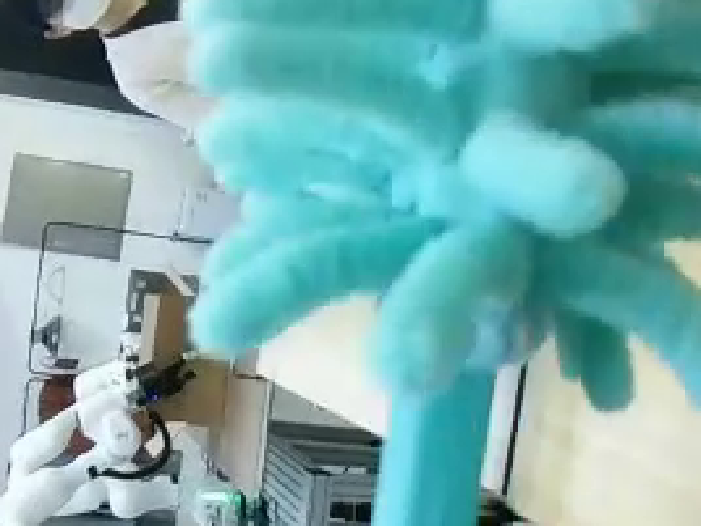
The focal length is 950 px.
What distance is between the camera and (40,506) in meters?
2.172

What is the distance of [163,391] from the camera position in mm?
2392

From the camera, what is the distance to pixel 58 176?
253.28 inches

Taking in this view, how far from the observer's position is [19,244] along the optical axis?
249.05 inches

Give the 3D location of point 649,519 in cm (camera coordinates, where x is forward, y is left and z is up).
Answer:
(24.0, -8.1, -6.9)

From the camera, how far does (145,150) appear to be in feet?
21.696

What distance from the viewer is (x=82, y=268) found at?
6422 millimetres

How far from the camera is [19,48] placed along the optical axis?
637.3 cm

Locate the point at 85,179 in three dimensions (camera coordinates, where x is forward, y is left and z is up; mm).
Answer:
(6483, 1873, 599)

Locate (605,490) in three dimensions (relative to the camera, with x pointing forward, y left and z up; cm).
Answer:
(26.3, -7.4, -6.6)

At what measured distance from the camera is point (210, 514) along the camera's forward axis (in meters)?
2.590

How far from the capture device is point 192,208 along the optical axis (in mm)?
6653
